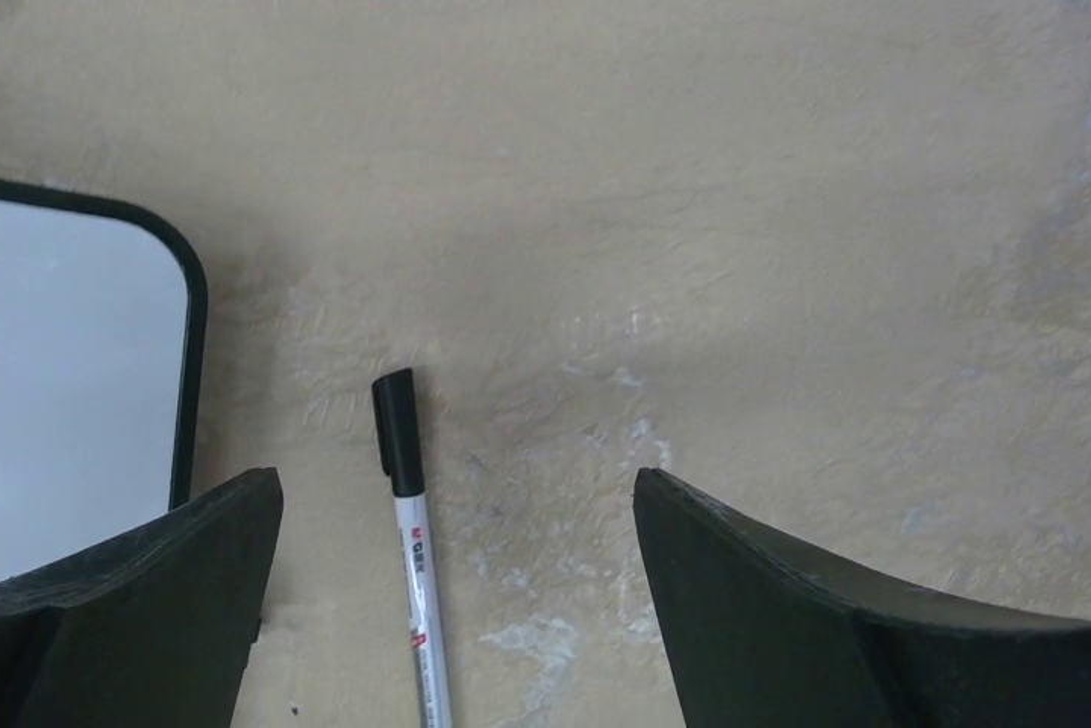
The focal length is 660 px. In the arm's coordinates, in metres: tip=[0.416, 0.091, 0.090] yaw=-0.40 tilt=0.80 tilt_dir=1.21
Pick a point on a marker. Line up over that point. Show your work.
Marker: at (393, 387)
Where the gripper would land: (467, 448)
Error right in the image ≈ -0.023 m
Error up in the image ≈ 0.022 m
Image right, in the arm's axes = (cos(yaw), sin(yaw)) = (cos(-0.40), sin(-0.40)) = (0.921, -0.389)
Image up, in the arm's axes = (-sin(yaw), cos(yaw)) = (0.389, 0.921)
Move = error right × image right + error up × image up = -0.023 × (0.921, -0.389) + 0.022 × (0.389, 0.921) = (-0.013, 0.029) m
Target = tip + move = (0.416, 0.091) + (-0.013, 0.029) = (0.403, 0.120) m
Distance to move = √((-0.013)² + 0.029²) = 0.032 m
Lined up before the move (within 0.02 m)? 0.032 ≥ 0.02, so no
